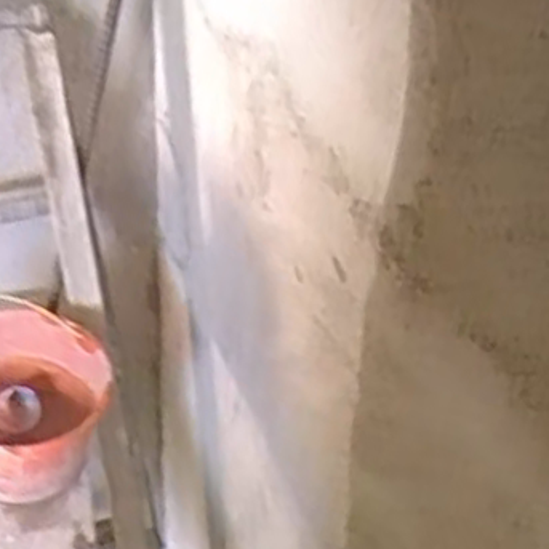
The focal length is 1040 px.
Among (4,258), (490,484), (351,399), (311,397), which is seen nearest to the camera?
(490,484)

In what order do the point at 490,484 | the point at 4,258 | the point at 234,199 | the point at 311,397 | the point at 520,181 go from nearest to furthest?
1. the point at 520,181
2. the point at 490,484
3. the point at 311,397
4. the point at 234,199
5. the point at 4,258

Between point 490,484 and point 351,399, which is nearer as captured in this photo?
point 490,484

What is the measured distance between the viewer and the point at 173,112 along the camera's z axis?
5.783ft

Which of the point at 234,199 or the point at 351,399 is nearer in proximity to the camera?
the point at 351,399

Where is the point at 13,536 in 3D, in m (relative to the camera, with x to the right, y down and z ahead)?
(-0.400, 0.403, 1.591)

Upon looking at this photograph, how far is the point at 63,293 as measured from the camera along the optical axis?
1762 mm

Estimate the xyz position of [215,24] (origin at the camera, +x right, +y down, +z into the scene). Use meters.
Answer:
(-0.083, -0.348, 1.482)

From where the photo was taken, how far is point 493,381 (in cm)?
90.4

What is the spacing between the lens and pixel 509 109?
0.797m

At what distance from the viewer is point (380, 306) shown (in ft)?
3.663

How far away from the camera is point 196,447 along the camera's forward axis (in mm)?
2095

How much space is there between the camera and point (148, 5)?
1.671m

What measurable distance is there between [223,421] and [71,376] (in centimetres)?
29.9

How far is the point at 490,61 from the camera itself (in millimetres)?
809

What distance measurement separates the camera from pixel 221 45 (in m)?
1.470

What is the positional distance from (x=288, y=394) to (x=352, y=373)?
0.860ft

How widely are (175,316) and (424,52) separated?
3.982ft

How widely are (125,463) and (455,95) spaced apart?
1.275 m

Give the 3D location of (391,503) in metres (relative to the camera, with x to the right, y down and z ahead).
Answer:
(0.136, 0.266, 1.200)

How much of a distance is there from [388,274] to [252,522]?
0.882m

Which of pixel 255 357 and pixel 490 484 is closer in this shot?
pixel 490 484

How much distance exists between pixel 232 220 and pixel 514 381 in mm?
764
